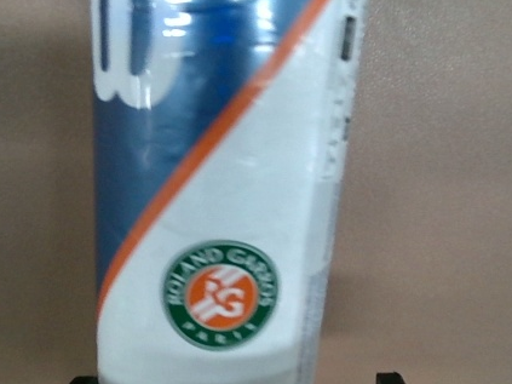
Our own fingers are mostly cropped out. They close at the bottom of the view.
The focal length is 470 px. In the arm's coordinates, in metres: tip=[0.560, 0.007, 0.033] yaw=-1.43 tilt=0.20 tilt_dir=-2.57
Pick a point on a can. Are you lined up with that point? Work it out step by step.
Can: at (220, 224)
Where the gripper would land: (239, 383)
Offset right in the picture: about -0.003 m
Offset up in the picture: about 0.072 m
Picture right, in the arm's axes = (cos(yaw), sin(yaw)) = (cos(-1.43), sin(-1.43)) = (0.140, -0.990)
Picture up, in the arm's axes = (-sin(yaw), cos(yaw)) = (0.990, 0.140)
Move = offset right * picture right + offset up * picture up = -0.003 * (0.140, -0.990) + 0.072 * (0.990, 0.140) = (0.071, 0.013) m
Goal = tip + move = (0.560, 0.007) + (0.071, 0.013) = (0.631, 0.020) m
Length of the move = sqrt(0.071^2 + 0.013^2) = 0.072 m
Lined up (within 0.02 m)? 0.072 >= 0.02, so no
